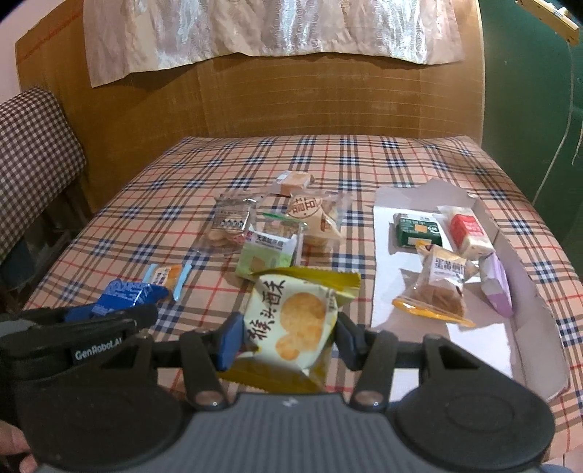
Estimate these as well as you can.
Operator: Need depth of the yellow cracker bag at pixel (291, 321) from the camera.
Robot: It's 5.3 inches away.
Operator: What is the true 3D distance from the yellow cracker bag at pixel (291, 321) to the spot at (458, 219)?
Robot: ~11.8 inches
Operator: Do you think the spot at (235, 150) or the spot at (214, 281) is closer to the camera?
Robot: Should be the spot at (214, 281).
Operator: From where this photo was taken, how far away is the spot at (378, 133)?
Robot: 32.3 inches, roughly.
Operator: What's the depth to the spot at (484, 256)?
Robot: Somewhere near 9.6 inches.
